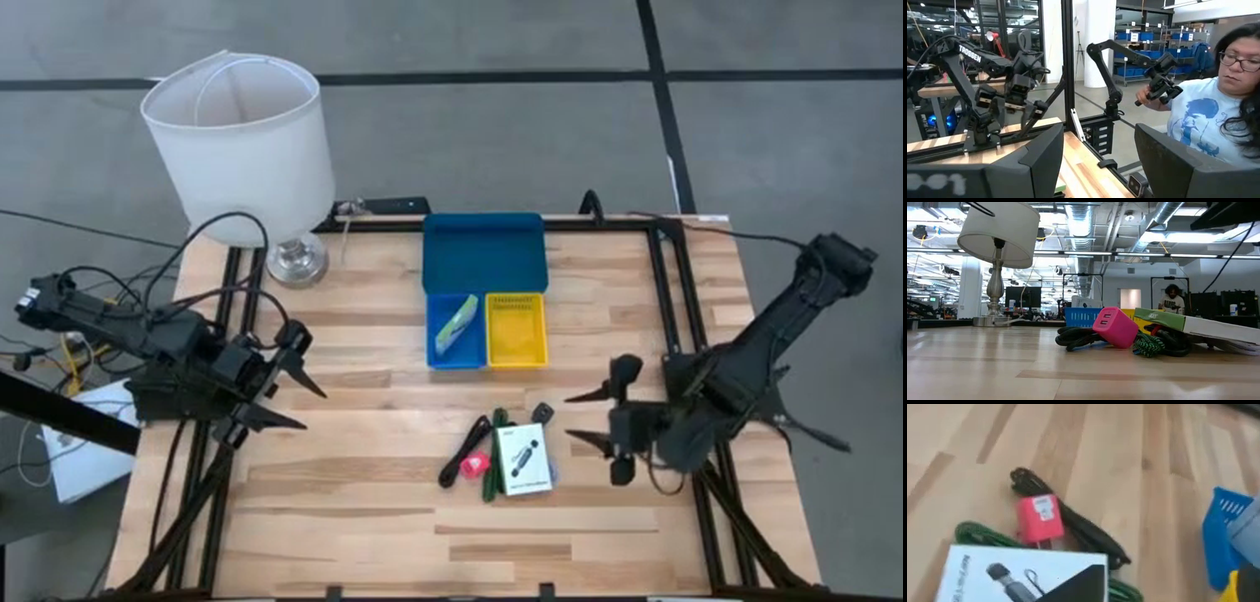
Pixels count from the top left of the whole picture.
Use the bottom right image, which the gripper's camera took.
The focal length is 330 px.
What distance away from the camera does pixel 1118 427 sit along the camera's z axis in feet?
1.627

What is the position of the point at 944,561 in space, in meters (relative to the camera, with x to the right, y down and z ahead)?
(-0.112, 0.049, 0.292)

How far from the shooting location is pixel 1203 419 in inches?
23.35

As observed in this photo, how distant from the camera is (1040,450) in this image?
415 mm

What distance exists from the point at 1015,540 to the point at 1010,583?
0.079 meters

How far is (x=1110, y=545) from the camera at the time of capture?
0.309 meters

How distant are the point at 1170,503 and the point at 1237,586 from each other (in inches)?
12.69

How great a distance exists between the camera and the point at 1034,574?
0.253 m

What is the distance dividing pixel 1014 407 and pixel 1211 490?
0.293m

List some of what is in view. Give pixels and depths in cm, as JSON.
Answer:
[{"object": "small blue tray", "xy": [1221, 533], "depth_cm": 32.3}]

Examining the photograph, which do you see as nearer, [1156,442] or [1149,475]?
[1149,475]

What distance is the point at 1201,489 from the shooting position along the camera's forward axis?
0.453 metres

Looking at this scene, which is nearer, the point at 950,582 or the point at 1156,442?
the point at 950,582

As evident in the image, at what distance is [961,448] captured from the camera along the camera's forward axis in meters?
0.382

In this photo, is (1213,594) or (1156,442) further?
(1156,442)

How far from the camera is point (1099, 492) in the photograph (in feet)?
1.291

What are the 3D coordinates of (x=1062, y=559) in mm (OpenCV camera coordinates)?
(-16, 44, 263)

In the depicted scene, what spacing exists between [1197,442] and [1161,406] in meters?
0.098
